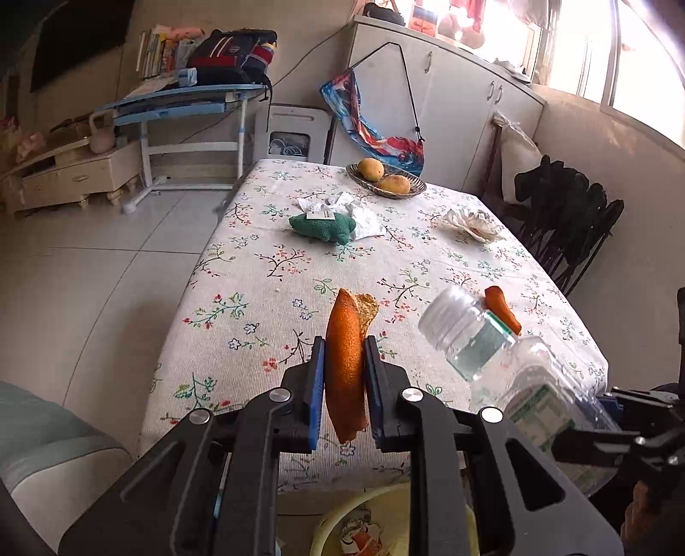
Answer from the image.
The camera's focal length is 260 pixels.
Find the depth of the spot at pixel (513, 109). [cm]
Somewhere near 102.6 cm.
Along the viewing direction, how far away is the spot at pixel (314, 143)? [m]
1.148 m, roughly.
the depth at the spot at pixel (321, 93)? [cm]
I'd estimate 95.2 cm.
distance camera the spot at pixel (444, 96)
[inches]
Its depth is about 39.8 in.
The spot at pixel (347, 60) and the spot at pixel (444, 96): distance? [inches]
Estimated: 19.9 in.
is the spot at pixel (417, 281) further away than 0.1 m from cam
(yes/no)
Yes.
